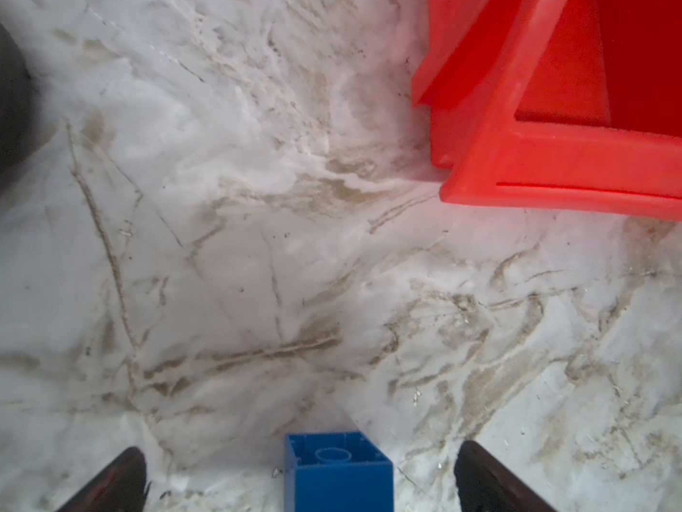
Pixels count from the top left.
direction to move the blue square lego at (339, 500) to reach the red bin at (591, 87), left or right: right
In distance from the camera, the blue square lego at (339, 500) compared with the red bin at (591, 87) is closer.
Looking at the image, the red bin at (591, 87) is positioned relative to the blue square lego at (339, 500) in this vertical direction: up.
